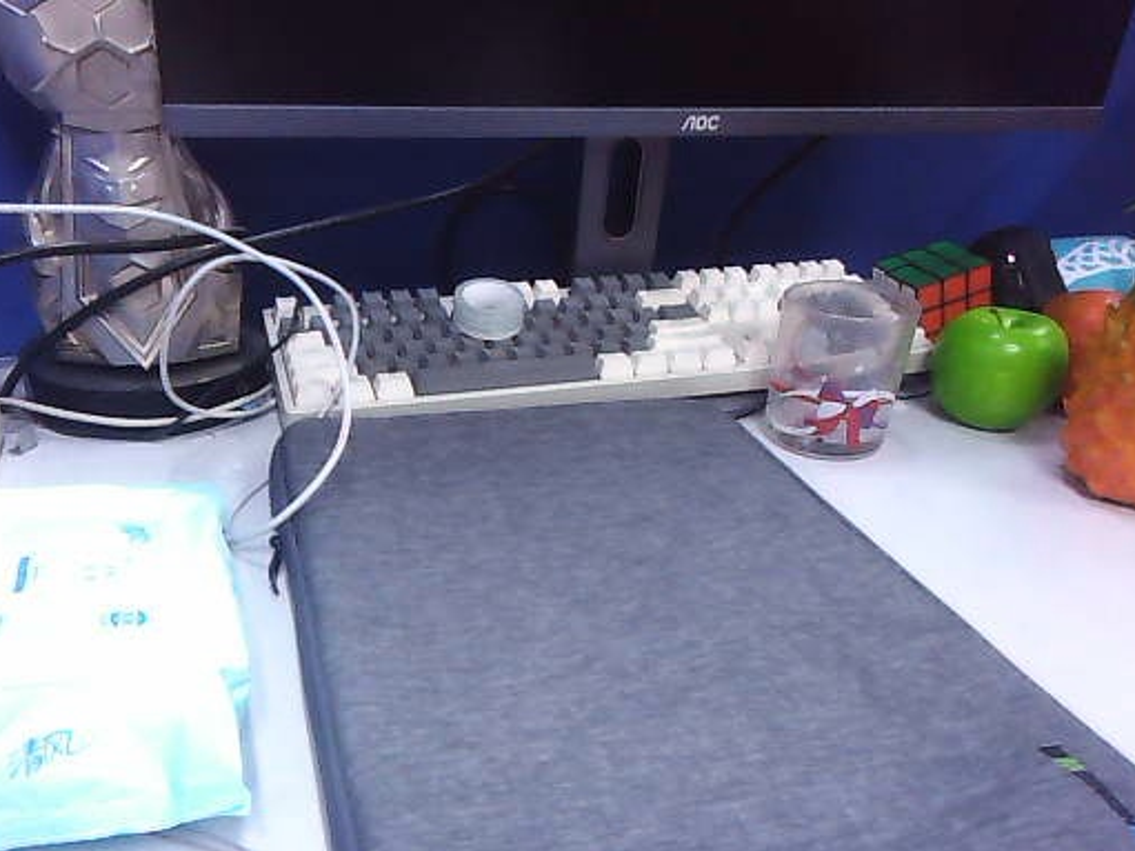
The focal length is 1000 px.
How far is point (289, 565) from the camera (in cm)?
46.0
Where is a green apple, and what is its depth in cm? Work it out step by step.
Location: (1002, 356)
Edge pixels: (999, 307), (999, 429)
Size in pixels = 429 - 307 = 122 px
Physical size ≈ 7.8 cm
Depth = focal length * physical size / size in pixels = 1000 * 7.8 / 122 = 63.9 cm
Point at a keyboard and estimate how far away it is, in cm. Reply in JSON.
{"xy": [687, 332], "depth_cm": 67.7}
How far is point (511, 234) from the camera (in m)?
0.75
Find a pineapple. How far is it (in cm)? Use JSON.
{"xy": [1131, 389], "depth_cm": 55.1}
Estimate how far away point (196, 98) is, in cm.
52.3
